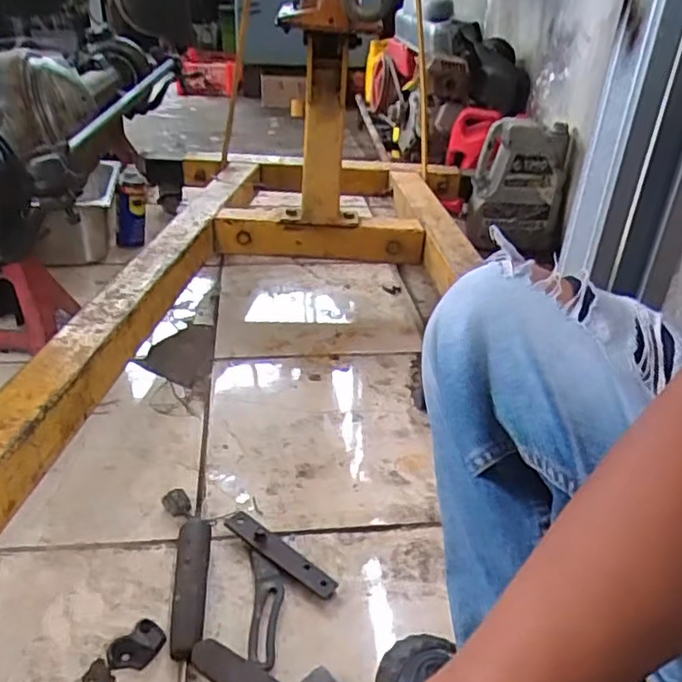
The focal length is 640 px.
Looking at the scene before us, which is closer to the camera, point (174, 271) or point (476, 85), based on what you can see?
point (174, 271)

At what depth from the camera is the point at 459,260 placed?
112.4 centimetres

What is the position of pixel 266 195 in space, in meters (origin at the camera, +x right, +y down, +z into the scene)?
(-0.185, -0.362, 1.581)

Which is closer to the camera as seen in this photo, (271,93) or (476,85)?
(476,85)

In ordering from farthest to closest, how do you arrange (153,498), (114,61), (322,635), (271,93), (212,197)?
(271,93) → (114,61) → (212,197) → (153,498) → (322,635)

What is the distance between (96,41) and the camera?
1.461 meters

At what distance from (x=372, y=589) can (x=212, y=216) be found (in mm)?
776

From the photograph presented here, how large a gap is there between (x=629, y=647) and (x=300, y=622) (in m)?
0.462

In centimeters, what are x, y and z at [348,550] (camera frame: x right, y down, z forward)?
(0.9, 25.5, 77.6)

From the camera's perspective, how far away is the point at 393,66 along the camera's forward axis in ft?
6.534

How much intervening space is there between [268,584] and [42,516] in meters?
0.294

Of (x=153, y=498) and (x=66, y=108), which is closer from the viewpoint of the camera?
(x=153, y=498)

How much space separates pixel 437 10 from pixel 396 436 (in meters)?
1.158

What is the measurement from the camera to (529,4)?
1694 mm

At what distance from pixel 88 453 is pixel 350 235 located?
620 mm

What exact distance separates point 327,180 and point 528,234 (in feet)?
1.802

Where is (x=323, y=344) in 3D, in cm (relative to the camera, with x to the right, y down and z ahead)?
(-3.3, 0.7, 117.3)

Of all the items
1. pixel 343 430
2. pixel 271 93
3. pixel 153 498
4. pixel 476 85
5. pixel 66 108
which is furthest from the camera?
pixel 271 93

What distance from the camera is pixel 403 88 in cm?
194.4

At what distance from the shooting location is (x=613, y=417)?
387mm

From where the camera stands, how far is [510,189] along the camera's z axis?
1.457 meters

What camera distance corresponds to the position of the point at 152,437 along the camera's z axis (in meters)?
0.918

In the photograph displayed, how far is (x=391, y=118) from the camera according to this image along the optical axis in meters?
2.007
